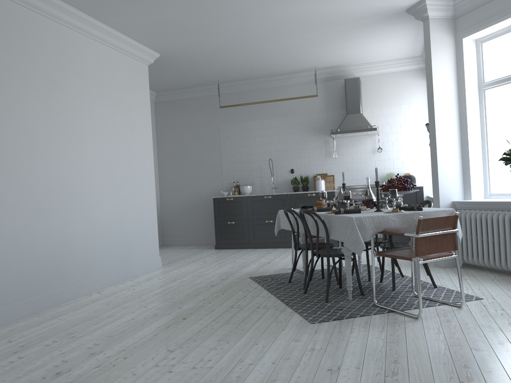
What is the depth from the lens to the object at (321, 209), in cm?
485.1
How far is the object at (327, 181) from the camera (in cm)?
861.4
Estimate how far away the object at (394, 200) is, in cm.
422.2
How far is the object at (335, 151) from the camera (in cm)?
844.1
